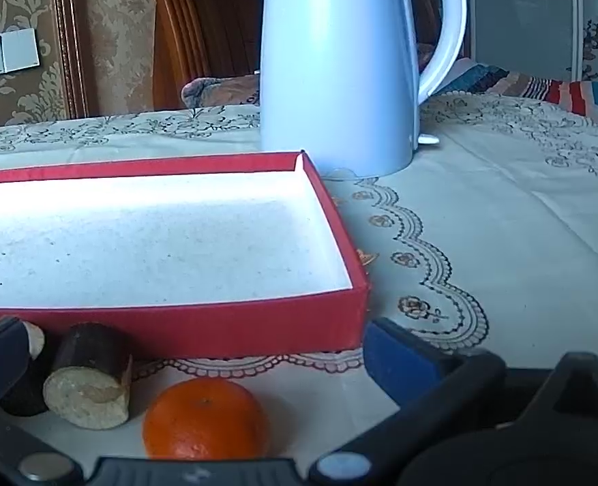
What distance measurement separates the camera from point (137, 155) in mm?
491

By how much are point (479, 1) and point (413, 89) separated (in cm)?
339.8

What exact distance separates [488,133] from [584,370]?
534 millimetres

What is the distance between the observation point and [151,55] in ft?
4.182

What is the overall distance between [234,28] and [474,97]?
0.819m

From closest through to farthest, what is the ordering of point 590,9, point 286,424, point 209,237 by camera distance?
point 286,424, point 209,237, point 590,9

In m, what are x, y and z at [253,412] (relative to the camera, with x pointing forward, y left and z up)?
(0.164, 0.013, -0.057)

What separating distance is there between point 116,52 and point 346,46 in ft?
3.218

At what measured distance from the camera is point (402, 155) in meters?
0.455

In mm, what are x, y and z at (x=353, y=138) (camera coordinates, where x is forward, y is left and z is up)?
(432, -48, 89)

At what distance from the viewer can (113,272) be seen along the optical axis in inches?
11.28

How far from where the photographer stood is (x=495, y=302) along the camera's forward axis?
0.265 m

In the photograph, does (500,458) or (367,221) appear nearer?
(500,458)

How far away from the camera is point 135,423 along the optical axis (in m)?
0.188

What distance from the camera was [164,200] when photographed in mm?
373

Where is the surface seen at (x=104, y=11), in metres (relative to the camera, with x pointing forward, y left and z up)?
(1.115, 0.473, 0.585)

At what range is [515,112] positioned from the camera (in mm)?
670

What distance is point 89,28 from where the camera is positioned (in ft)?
3.597

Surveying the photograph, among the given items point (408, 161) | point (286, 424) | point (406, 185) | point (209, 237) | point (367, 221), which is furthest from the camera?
point (408, 161)

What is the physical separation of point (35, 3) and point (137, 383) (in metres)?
1.052

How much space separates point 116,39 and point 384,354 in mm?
1276

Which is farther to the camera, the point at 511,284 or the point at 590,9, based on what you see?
the point at 590,9

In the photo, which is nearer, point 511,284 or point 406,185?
point 511,284
